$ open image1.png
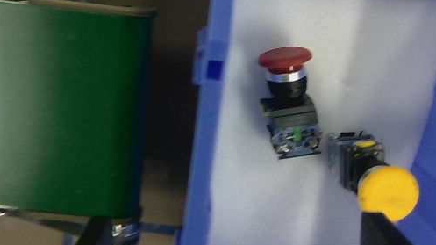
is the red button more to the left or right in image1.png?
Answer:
right
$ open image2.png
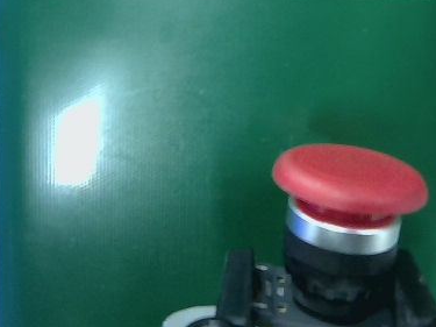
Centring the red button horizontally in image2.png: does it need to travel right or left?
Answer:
left
